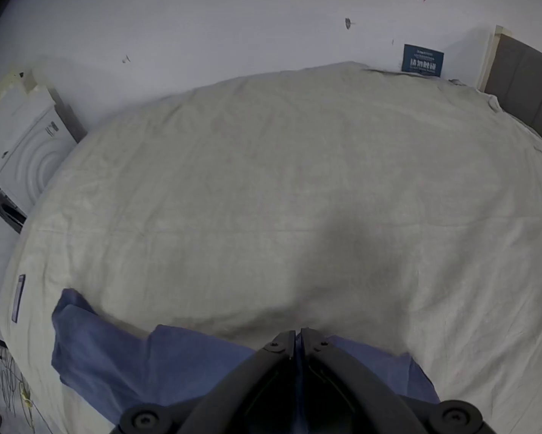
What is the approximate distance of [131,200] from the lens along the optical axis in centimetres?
37.7

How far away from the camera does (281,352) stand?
0.259 ft

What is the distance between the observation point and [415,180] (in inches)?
10.47

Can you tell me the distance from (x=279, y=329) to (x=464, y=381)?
21.7cm

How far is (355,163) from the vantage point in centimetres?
30.7

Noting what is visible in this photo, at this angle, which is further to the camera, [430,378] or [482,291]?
[482,291]

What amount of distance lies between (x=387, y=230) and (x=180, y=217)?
291 mm

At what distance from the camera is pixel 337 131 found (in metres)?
0.366

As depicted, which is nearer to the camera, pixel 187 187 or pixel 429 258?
pixel 429 258

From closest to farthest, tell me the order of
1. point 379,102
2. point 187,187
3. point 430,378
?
point 430,378, point 187,187, point 379,102

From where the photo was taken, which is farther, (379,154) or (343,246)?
(379,154)

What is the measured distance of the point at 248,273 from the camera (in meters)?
0.242

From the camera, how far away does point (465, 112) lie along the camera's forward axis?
1.178 ft

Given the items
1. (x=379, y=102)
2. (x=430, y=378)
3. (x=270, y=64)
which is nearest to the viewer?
(x=430, y=378)

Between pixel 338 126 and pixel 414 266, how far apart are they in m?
0.293

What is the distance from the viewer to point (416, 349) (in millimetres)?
152

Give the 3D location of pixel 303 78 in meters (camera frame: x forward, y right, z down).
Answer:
(0.584, 0.085, -0.433)

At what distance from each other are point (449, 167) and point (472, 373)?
30.7 cm

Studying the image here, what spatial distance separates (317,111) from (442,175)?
0.285 metres

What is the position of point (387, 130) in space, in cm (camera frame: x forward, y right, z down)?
(34.7, 21.3, -17.0)

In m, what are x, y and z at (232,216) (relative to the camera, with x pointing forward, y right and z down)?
(0.296, -0.053, -0.002)

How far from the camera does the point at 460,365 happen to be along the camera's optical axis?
125 millimetres

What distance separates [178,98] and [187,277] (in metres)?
0.754
